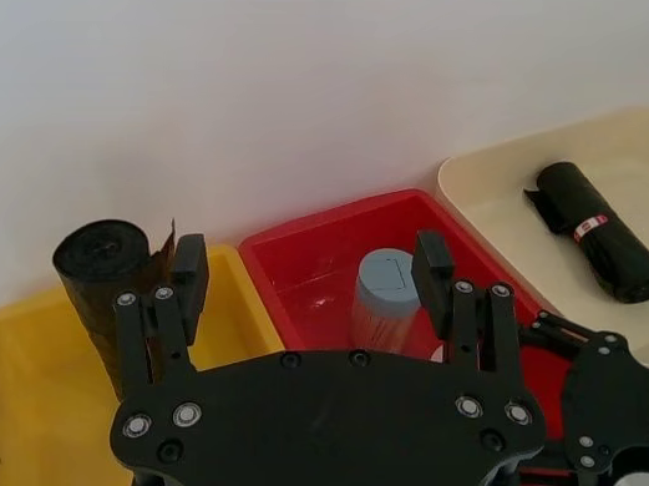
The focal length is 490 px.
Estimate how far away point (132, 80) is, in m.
0.314
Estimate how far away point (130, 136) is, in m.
0.336
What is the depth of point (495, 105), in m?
0.490
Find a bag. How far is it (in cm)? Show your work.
Position in the image: (599, 231)
Opposite edges: (581, 250), (618, 217)
Size in the image = sqrt((618 - 581)^2 + (250 - 217)^2) = 50 px
True size ≈ 4.9 cm
Distance from the camera = focal length * true size / size in the image = 490 * 4.9 / 50 = 48.0 cm
